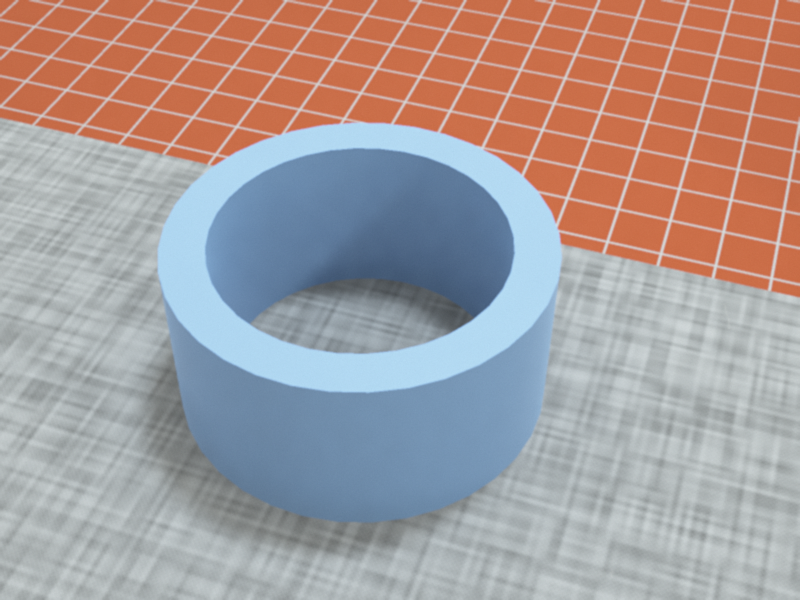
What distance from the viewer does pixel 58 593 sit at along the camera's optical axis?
27.9 centimetres

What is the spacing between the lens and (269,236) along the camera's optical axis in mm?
331

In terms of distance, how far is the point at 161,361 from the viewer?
331 millimetres

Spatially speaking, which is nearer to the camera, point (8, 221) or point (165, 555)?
point (165, 555)

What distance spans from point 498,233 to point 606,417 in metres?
0.06

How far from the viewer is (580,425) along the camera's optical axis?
1.035 feet

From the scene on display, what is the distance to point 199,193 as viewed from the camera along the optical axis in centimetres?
30.8

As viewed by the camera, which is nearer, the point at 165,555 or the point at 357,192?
the point at 165,555

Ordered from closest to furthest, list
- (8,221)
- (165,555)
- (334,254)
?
1. (165,555)
2. (334,254)
3. (8,221)

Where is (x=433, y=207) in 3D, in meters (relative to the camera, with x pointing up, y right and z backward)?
(0.025, 0.009, -0.330)

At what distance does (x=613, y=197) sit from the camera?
1337 millimetres

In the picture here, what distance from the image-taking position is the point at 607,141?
141.1cm

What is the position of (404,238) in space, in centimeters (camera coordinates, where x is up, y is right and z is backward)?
(1.8, 0.1, -34.3)

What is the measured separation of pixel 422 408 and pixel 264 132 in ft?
3.89

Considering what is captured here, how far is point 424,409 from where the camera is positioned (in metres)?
0.27

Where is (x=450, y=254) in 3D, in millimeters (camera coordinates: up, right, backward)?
(13, 14, -337)

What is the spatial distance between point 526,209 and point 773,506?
96mm

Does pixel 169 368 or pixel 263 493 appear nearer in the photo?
pixel 263 493

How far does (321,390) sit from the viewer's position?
0.26m

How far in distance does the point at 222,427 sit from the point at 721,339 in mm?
144

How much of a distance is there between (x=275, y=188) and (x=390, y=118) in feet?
3.73

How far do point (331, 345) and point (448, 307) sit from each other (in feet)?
0.12

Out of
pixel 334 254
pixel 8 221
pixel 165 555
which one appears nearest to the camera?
pixel 165 555
